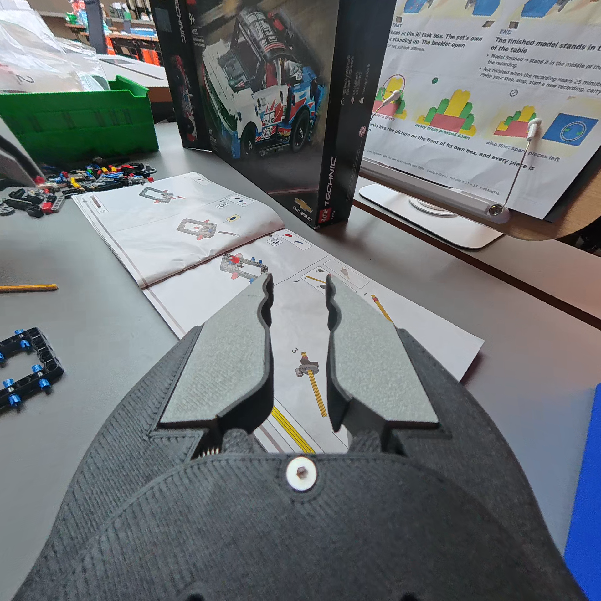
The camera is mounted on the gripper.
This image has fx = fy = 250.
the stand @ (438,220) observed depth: 39.6 cm
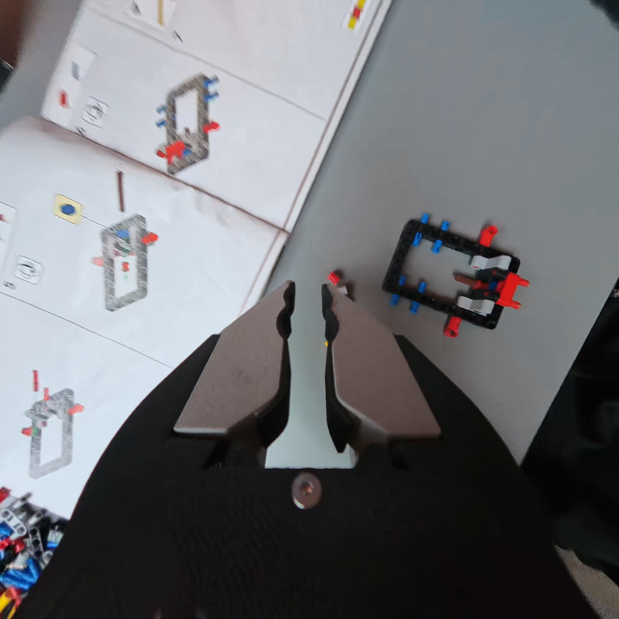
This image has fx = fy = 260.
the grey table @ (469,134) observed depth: 19.7 cm
